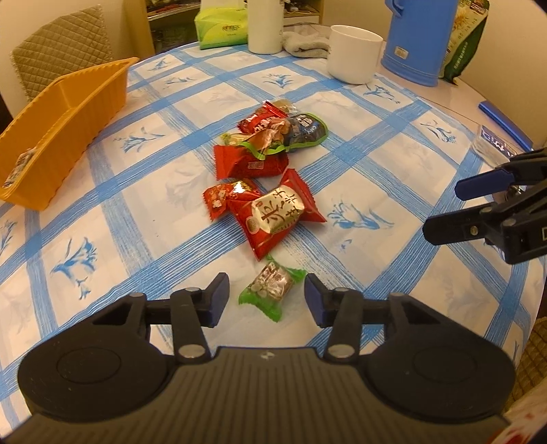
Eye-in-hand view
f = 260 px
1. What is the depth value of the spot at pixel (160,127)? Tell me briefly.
Approximately 28.1 cm.
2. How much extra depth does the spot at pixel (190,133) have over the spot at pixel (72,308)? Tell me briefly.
I'd say 11.7 cm.
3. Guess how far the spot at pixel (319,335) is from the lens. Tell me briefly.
Approximately 15.4 cm.
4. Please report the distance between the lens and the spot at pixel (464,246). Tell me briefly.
18.6 cm or so.
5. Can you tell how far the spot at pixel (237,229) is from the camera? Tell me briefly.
The spot at pixel (237,229) sits about 20.0 cm away.
